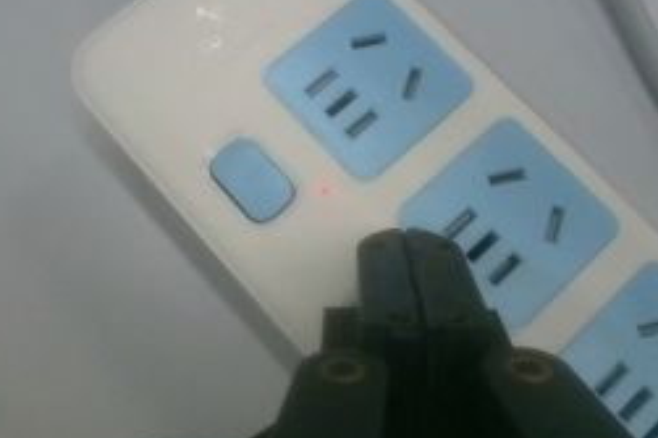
The camera is separated from the blue switch at pixel (250, 182) by 11.7 centimetres.
For the blue switch at pixel (250, 182), the width is 1.1 centimetres.
The distance from the camera to the power strip at pixel (428, 211) is 11.6 centimetres.
The estimated length of the blue switch at pixel (250, 182) is 1.8 centimetres.
